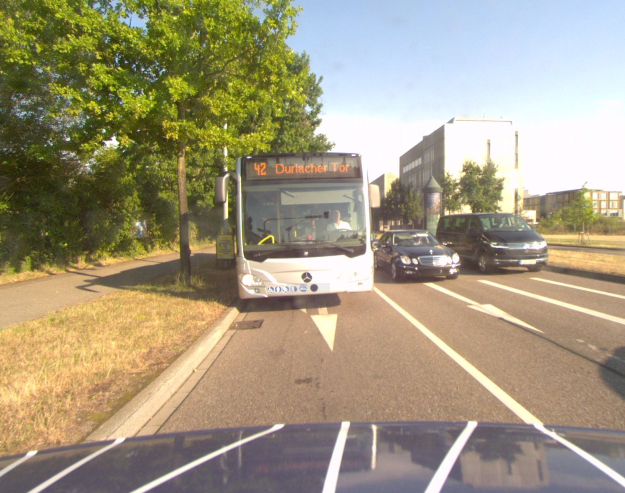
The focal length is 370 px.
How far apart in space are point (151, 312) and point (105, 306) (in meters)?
1.38

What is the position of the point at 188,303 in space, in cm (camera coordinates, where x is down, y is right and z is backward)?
(116, -250, -803)

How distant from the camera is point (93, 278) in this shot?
469 inches

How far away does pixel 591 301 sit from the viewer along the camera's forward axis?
7039 millimetres

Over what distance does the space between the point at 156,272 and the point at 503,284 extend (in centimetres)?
1107

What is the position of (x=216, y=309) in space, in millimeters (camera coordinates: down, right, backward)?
(1194, -1775, -7367)

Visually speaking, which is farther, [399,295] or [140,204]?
[140,204]

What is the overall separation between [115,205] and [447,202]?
49.7 meters

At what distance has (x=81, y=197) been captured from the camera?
1371cm

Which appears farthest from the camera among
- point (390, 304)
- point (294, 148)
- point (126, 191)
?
point (294, 148)

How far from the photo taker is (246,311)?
8094 mm

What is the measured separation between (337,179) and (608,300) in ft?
19.1

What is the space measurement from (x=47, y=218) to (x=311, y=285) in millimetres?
10559

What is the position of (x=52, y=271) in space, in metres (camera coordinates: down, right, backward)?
(0.75, -7.92, -12.40)

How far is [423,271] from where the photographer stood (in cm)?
995

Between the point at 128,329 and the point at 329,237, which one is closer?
the point at 128,329

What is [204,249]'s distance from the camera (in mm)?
27135

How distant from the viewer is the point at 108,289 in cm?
1009

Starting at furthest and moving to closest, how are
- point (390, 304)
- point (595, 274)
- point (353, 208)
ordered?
point (595, 274), point (353, 208), point (390, 304)

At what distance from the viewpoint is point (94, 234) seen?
14.8 metres

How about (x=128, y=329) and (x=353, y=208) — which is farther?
(x=353, y=208)

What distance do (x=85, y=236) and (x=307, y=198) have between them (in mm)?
11292

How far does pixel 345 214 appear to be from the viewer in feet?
27.0
